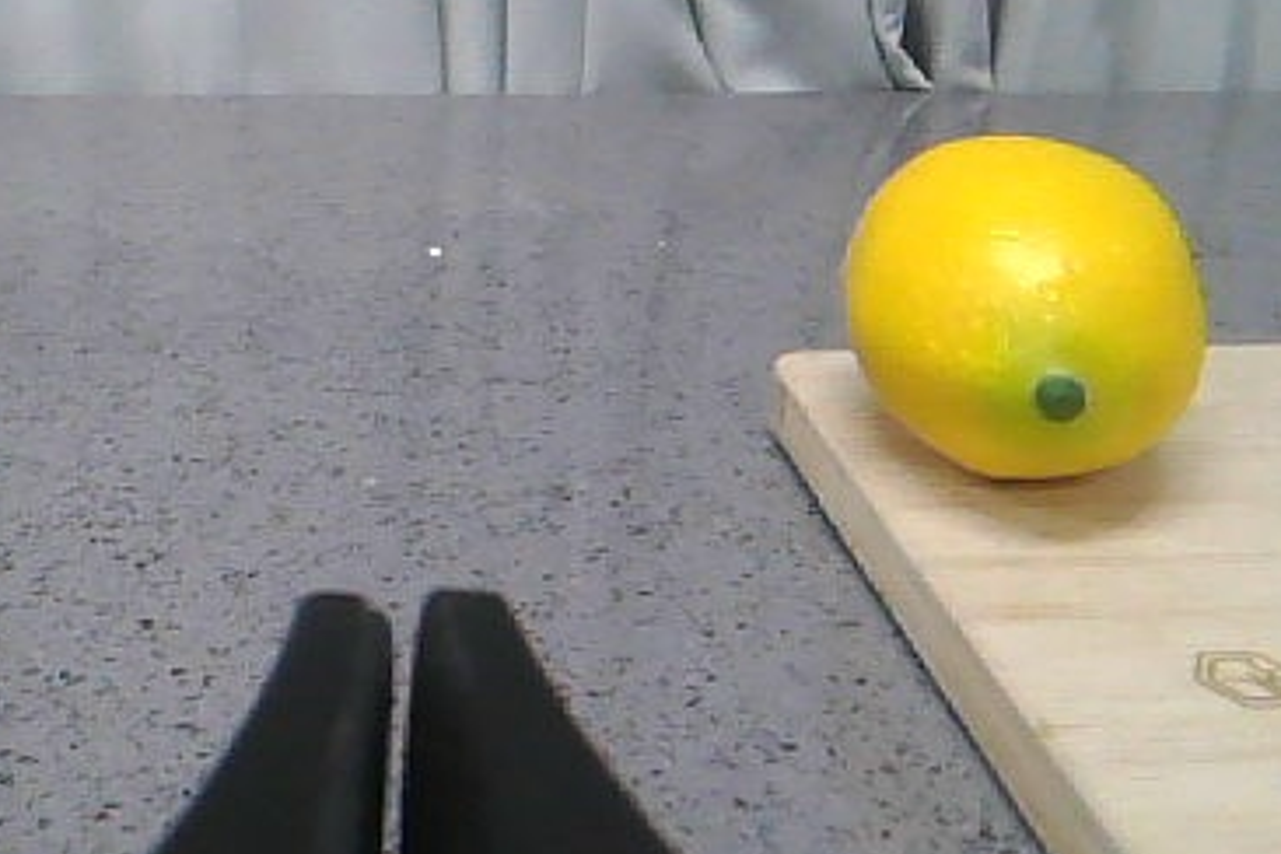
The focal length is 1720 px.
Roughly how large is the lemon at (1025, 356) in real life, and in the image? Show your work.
Actual span ≈ 6.8 cm
Opposite edges: (1025, 138), (1025, 477)
Apparent span = 477 - 138 = 339 px
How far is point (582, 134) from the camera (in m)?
0.665
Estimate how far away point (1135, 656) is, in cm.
28.3
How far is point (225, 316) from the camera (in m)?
0.477
